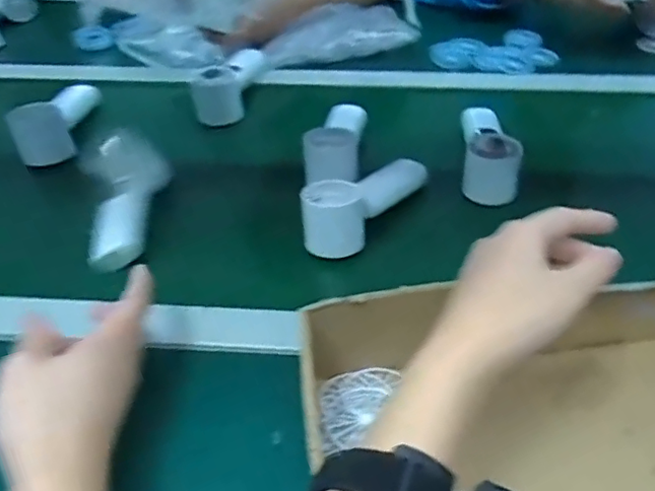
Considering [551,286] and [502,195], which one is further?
[502,195]

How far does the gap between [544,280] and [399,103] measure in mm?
930

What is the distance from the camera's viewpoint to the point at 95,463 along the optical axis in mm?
337

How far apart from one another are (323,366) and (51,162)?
42.4 centimetres

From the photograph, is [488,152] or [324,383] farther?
[488,152]

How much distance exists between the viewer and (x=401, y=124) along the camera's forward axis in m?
1.202

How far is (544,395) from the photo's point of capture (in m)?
0.398

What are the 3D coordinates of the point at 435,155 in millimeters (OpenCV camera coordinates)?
(226, -188, 1214)

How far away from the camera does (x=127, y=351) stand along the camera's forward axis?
1.289 ft

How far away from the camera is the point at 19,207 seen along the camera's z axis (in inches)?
34.67

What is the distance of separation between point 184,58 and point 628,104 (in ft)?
2.120

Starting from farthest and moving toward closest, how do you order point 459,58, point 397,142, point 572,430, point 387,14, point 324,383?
point 397,142 > point 387,14 > point 459,58 > point 324,383 > point 572,430

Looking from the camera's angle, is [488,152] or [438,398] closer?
[438,398]

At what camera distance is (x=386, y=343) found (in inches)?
17.28

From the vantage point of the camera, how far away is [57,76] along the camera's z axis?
0.872 metres

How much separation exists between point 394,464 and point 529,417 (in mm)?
184

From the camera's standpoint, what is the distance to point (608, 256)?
0.328 m

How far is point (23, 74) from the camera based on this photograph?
2.883 ft

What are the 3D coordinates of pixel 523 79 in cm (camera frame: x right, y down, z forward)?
(26.2, -22.1, 76.6)

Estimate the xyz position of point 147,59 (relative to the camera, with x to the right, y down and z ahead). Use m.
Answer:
(-0.259, -0.270, 0.867)

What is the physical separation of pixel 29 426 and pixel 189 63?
633 mm

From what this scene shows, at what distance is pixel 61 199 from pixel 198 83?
0.207 metres

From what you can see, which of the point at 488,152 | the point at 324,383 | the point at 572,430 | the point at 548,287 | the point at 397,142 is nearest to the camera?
the point at 548,287
